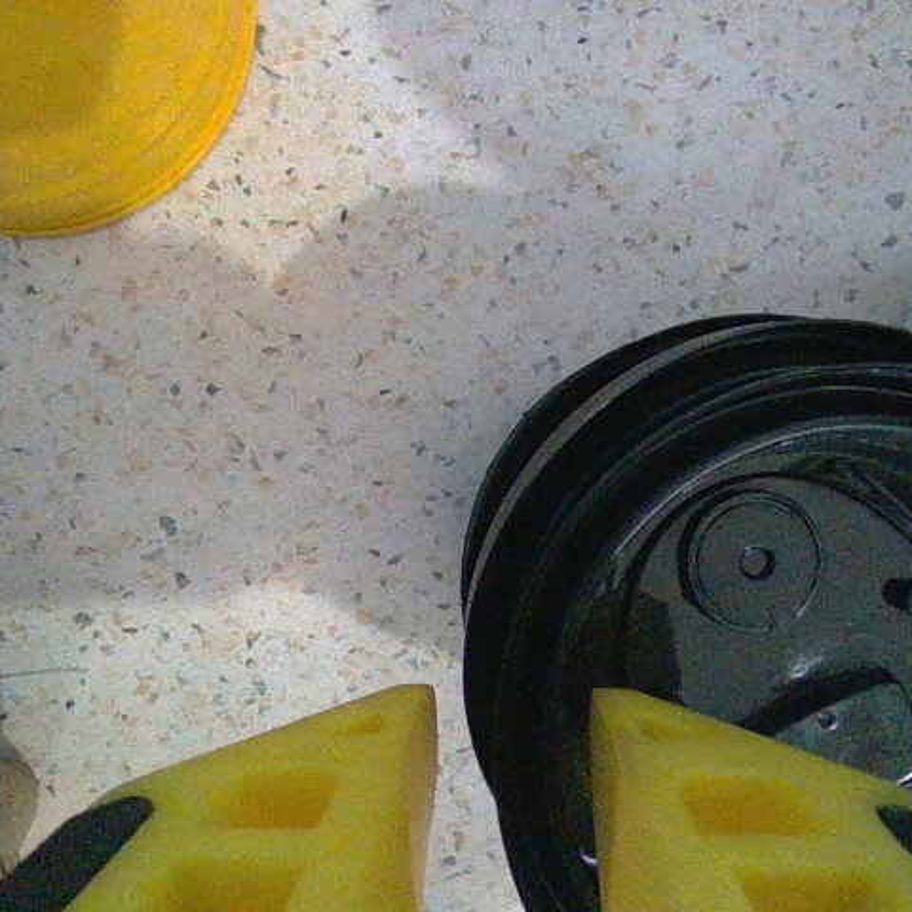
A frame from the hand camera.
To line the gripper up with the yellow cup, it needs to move 0.07 meters to the left.
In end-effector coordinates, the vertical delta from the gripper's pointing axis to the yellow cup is 0.07 meters up.
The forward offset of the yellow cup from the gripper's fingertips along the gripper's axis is 0.06 meters.
